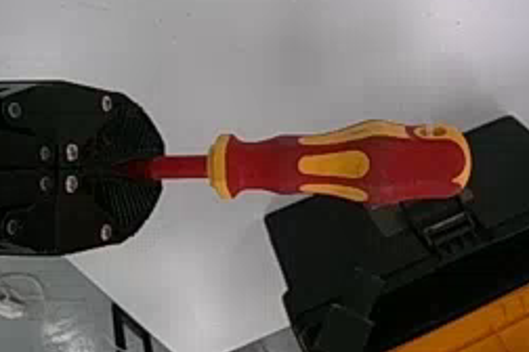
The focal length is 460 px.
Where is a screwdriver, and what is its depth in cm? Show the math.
Pixel: (376, 164)
Edge pixels: (131, 163), (471, 163)
Span in pixels = 471 - 131 = 340 px
Actual span ≈ 12.9 cm
Distance = focal length * actual span / span in pixels = 460 * 12.9 / 340 = 17.5 cm
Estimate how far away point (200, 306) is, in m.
0.610
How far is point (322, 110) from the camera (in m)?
0.440
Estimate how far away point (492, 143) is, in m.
0.532
